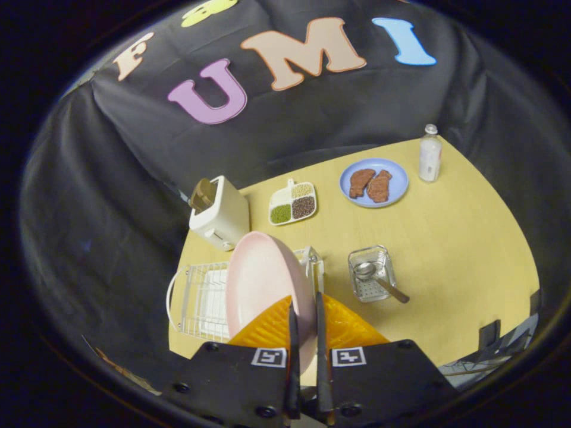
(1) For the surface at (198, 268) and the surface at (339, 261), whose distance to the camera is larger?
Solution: the surface at (198, 268)
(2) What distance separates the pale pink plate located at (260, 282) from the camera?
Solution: 23.3 cm
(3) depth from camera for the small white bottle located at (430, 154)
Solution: 36.7 cm
